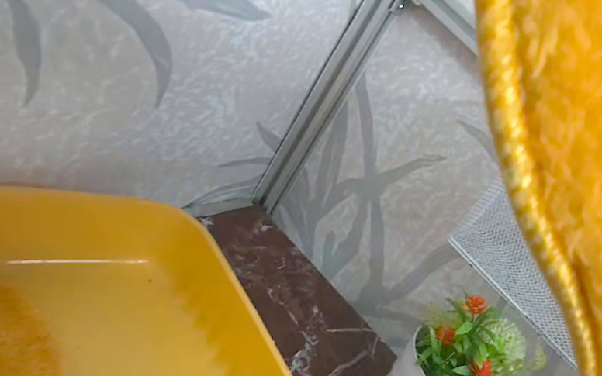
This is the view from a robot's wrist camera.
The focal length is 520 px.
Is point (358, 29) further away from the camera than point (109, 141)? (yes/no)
yes
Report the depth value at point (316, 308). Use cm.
~68.9 centimeters
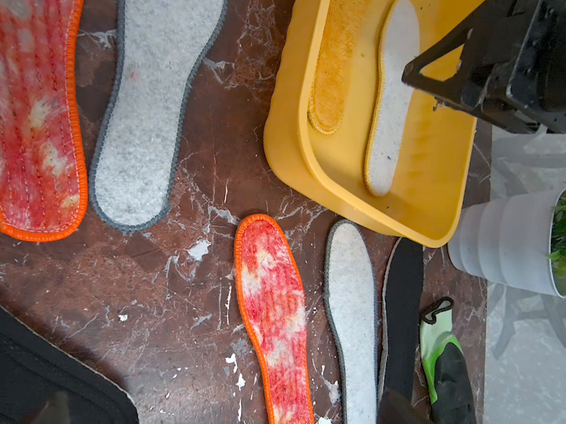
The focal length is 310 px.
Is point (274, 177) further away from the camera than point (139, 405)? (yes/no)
yes
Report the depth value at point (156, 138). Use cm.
~22.3 centimeters
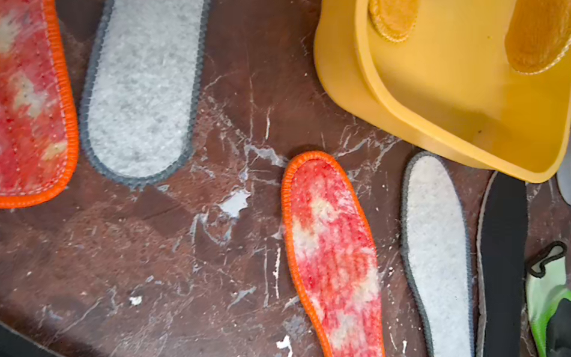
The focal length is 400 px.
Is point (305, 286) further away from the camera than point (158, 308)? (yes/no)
yes
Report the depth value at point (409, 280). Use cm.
~34.1 centimeters
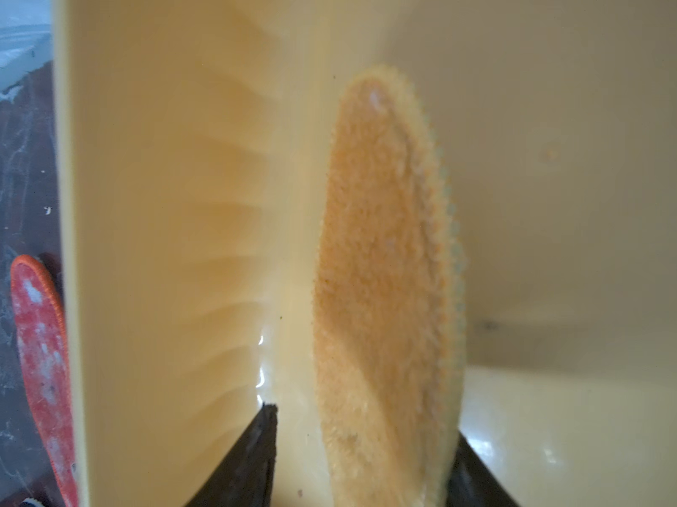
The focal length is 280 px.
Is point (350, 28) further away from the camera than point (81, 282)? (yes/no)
yes
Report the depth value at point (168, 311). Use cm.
~10.8 centimeters
